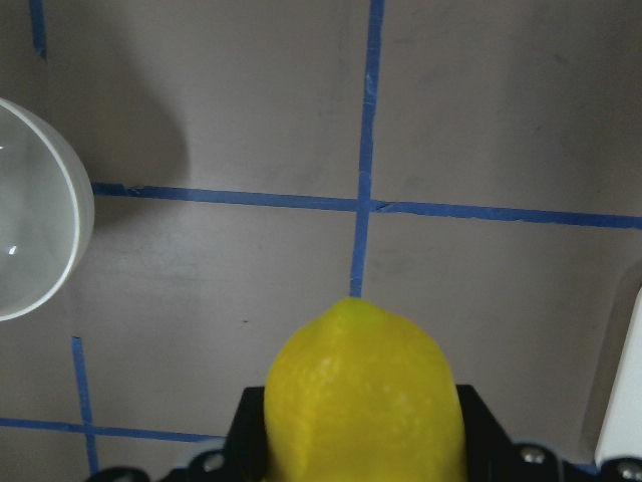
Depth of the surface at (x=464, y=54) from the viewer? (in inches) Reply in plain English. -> The surface at (x=464, y=54) has a depth from the camera of 12.8 in.
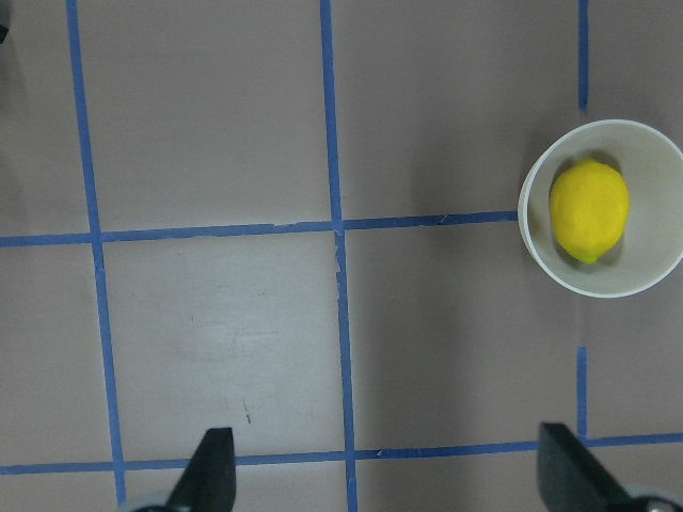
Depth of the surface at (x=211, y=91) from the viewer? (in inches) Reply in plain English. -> The surface at (x=211, y=91) has a depth from the camera of 18.6 in.
